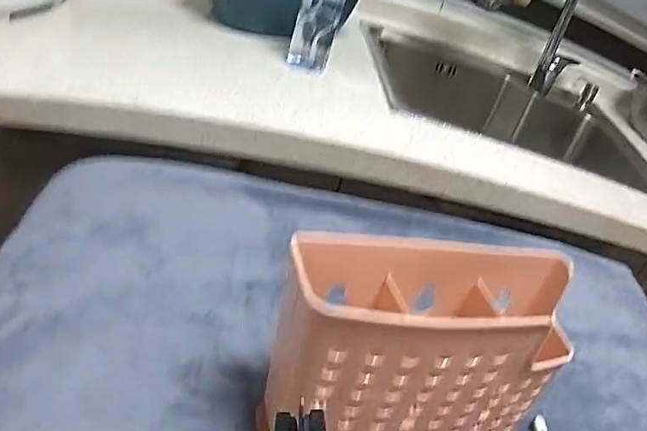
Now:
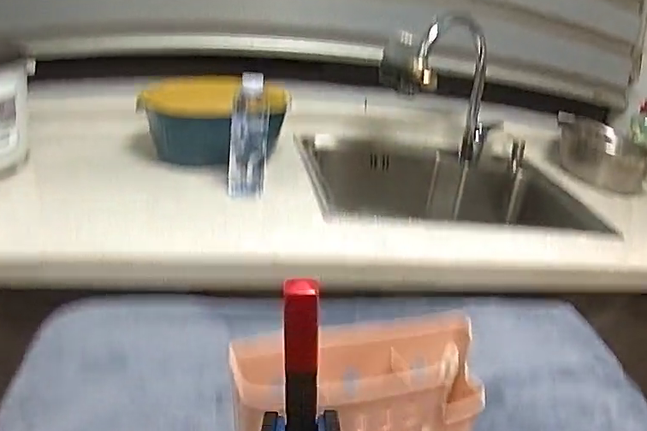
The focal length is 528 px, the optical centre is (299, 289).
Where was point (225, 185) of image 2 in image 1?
[284, 55]
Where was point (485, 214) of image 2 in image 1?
[544, 147]
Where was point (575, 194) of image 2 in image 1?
[641, 152]
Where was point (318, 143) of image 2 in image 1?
[385, 34]
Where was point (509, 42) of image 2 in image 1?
out of view
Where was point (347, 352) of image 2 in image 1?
[429, 268]
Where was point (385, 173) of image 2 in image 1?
[450, 80]
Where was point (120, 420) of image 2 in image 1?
[129, 299]
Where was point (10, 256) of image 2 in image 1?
[30, 95]
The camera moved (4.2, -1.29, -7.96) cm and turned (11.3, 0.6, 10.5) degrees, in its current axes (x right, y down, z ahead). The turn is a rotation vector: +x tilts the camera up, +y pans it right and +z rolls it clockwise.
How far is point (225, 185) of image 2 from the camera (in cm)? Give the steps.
Match in image 1: (284, 55)
Lens distortion: too large to triangulate
Estimated depth: about 83.8 cm
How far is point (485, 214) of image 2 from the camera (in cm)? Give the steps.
Match in image 1: (544, 147)
Lens distortion: too large to triangulate
Estimated depth: about 118.2 cm
